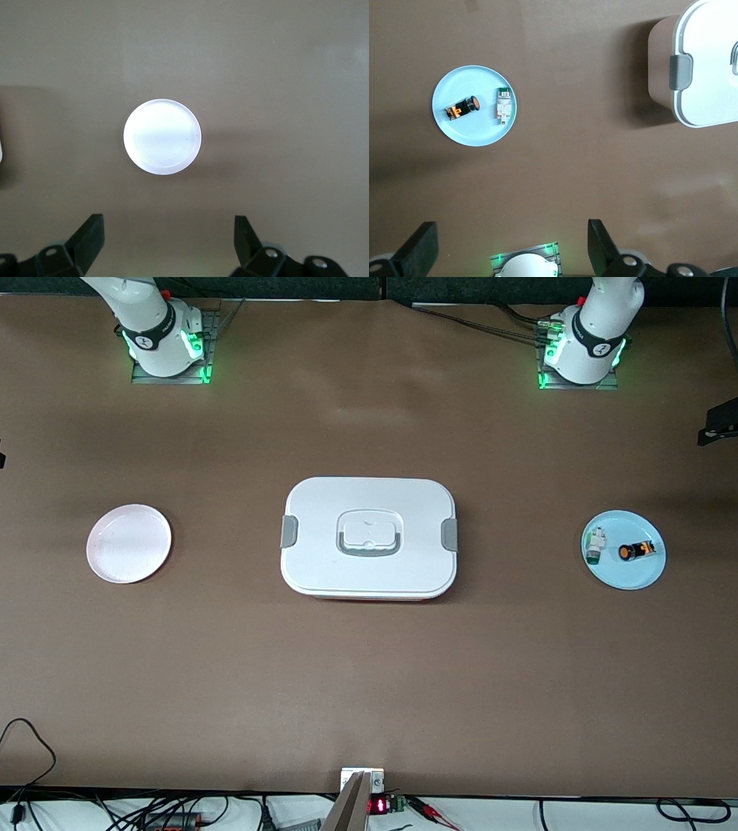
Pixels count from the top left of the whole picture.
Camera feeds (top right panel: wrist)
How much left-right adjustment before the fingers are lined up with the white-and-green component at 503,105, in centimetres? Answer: left: 4.9 cm
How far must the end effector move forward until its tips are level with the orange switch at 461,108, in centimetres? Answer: 39.0 cm
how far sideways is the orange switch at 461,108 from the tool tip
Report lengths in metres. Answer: left: 0.138 m
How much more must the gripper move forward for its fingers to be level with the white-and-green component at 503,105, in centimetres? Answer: 40.1 cm
